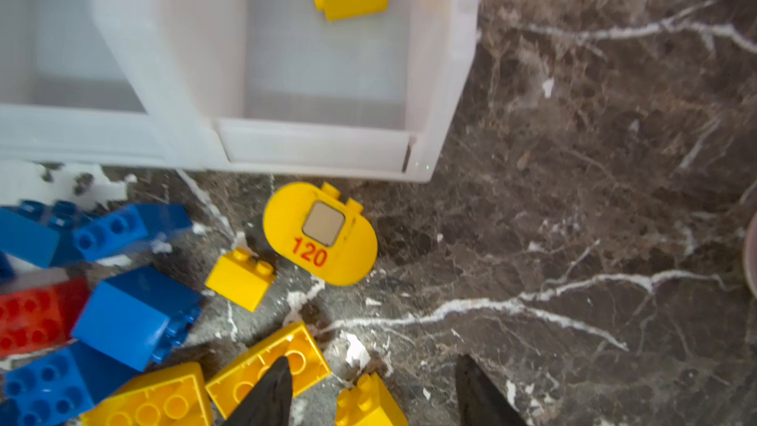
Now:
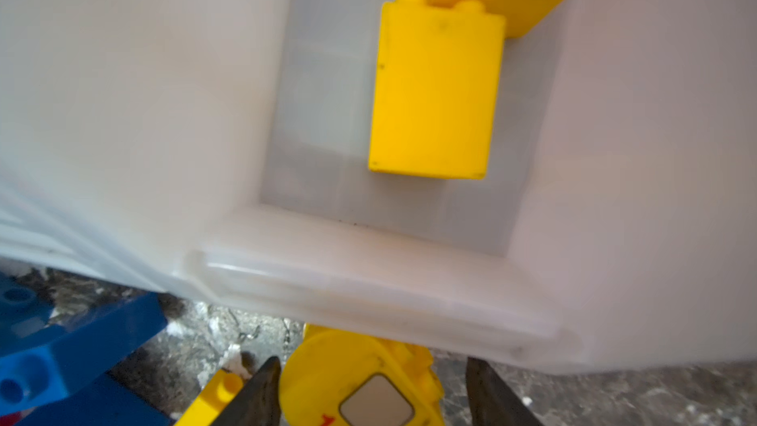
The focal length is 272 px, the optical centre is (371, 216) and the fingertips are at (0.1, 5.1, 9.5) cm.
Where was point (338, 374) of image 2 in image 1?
[295, 210]
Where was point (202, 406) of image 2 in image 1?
[226, 262]
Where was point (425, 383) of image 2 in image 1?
[349, 203]
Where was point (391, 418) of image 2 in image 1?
[333, 225]
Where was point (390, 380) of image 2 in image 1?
[325, 203]
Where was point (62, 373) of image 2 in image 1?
[143, 220]
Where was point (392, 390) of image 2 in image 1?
[328, 208]
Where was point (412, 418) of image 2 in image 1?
[345, 220]
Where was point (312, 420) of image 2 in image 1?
[290, 244]
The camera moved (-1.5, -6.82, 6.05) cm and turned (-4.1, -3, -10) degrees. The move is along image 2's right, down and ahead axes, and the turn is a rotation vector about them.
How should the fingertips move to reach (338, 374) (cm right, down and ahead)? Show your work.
In image 1: (295, 210)
Lens distortion: small
Without the rotation = (295, 210) rotated by (4.1, 3, 10) degrees = (314, 179)
Shift in y = 179 - 374 = -195 px
Pixels from centre = 179 - 216 = -37 px
Depth = (focal length × move down - pixels from centre × move ahead) / shift = (272 × (-6.82) - (-37) × 6.05) / (-195) = (-1855.04 - (-223.85)) / (-195) = -1631.19 / (-195) = 8.4 cm
Right of the camera ≈ -1.0 cm
Down from the camera ≈ 4.6 cm
From the fingertips = (right, down, depth) - fingertips = (-1.0, 4.6, 8.4) - (0.1, 5.1, 9.5) = (-1.1, -0.5, -1.1) cm
Between the fingers? yes
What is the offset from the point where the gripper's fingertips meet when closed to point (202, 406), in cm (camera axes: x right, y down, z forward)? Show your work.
In image 1: (226, 262)
Lens distortion: small
Without the rotation = (226, 262) rotated by (4.1, 3, 10) degrees = (241, 218)
Shift in y = 218 - 406 = -188 px
Pixels from centre = 218 - 216 = 2 px
Depth = (focal length × move down - pixels from centre × move ahead) / shift = (272 × (-6.82) - 2 × 6.05) / (-188) = (-1855.04 - 12.1) / (-188) = -1867.14 / (-188) = 9.9 cm
Right of the camera ≈ -6.2 cm
Down from the camera ≈ 6.5 cm
From the fingertips = (right, down, depth) - fingertips = (-6.2, 6.5, 9.9) - (0.1, 5.1, 9.5) = (-6.3, 1.4, 0.4) cm
Between the fingers? no
